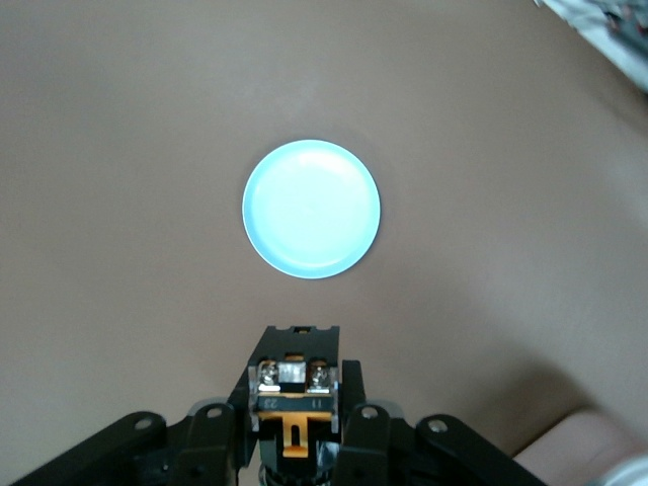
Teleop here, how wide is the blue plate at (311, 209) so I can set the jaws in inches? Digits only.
7
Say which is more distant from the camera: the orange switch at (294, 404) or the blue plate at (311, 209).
blue plate
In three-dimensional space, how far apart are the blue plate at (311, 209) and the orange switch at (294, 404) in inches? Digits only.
17
